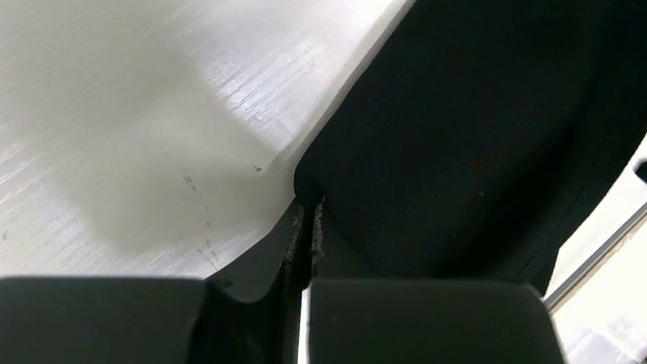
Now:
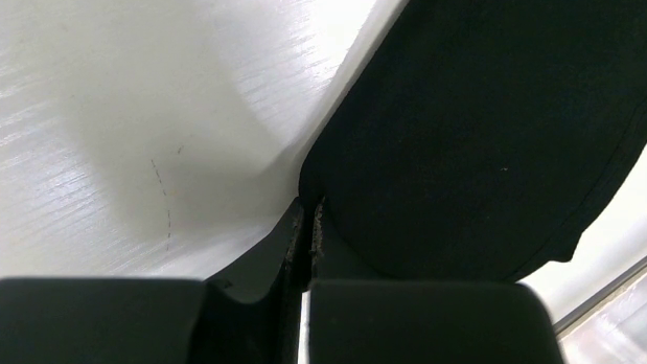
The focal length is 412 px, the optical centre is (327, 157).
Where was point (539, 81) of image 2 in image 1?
[442, 62]
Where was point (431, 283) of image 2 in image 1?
on the gripper
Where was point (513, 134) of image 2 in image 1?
[429, 125]
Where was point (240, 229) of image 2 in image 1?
hidden
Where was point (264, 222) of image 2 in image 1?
hidden
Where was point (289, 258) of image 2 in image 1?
on the gripper
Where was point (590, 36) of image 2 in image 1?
out of view
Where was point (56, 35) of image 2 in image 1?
out of view
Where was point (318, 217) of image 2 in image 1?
on the gripper
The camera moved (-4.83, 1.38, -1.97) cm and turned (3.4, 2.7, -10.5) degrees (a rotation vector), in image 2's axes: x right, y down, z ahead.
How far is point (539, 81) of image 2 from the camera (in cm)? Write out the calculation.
Match in image 1: (442, 62)
Lens distortion: small
Corrected for the turn = (442, 62) rotated by (-3.4, -2.7, 10.5) degrees = (433, 108)
Parallax in x = 433 - 539 = -106 px
Pixels from centre = 433 - 327 = 106 px
Depth = (focal length × move right - pixels from centre × move ahead) / parallax = (412 × (-4.83) - 106 × (-1.97)) / (-106) = (-1989.96 - (-208.82)) / (-106) = -1781.14 / (-106) = 16.8 cm
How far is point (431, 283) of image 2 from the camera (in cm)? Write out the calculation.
Match in image 1: it moves with the camera, so can't triangulate
Depth ≈ 3.4 cm
